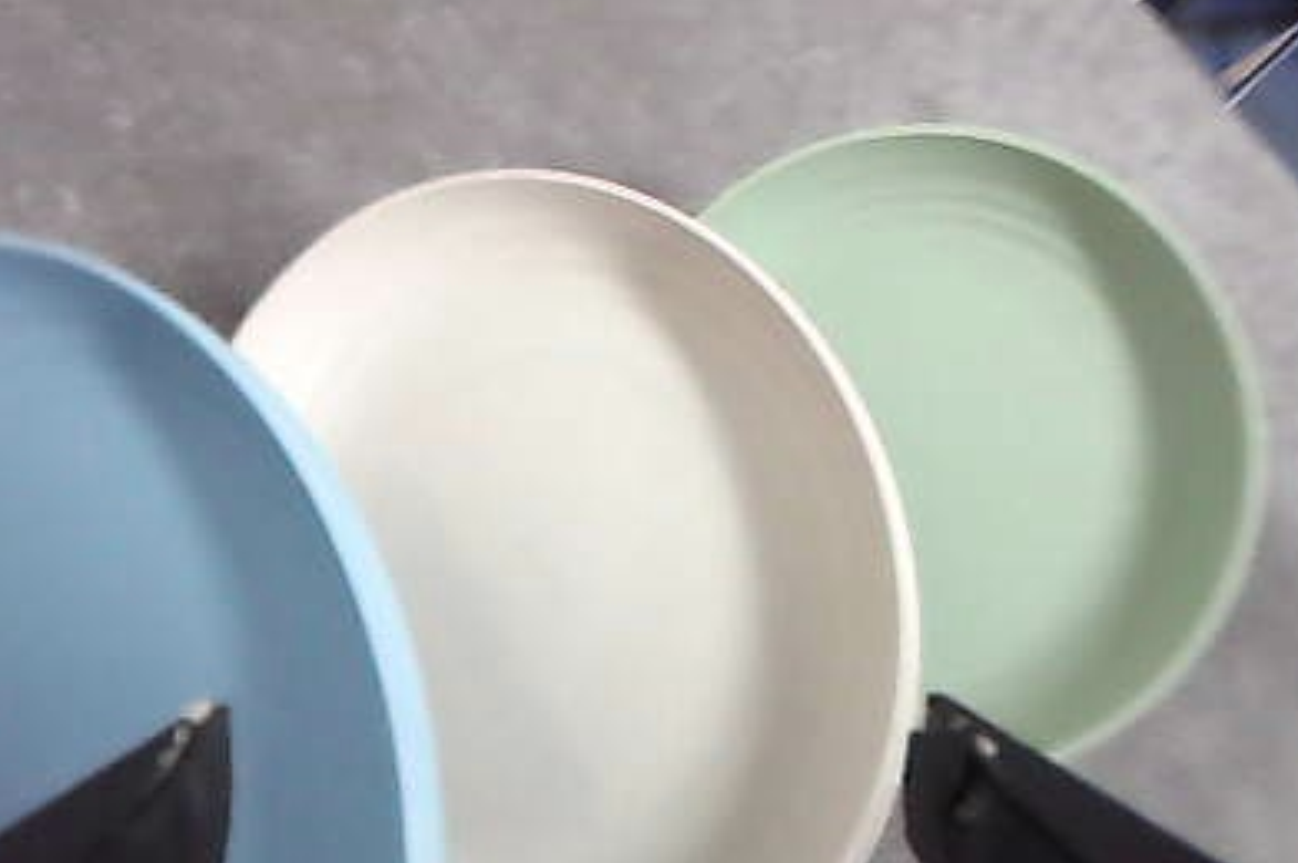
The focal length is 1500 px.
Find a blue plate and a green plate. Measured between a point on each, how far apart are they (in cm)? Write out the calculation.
Blue plate: pixel (8, 519), depth ≈ 30.7 cm
Green plate: pixel (1050, 363), depth ≈ 46.4 cm
Gap in the image plane ≈ 26.4 cm
Depth gap = 46.4 − 30.7 = 15.7 cm
Distance = √(gap in the image plane² + depth gap²) = √(26.4² + 15.7²) = 30.7 cm
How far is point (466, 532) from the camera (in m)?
0.382
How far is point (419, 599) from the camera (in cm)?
38.7
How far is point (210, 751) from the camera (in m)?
0.123
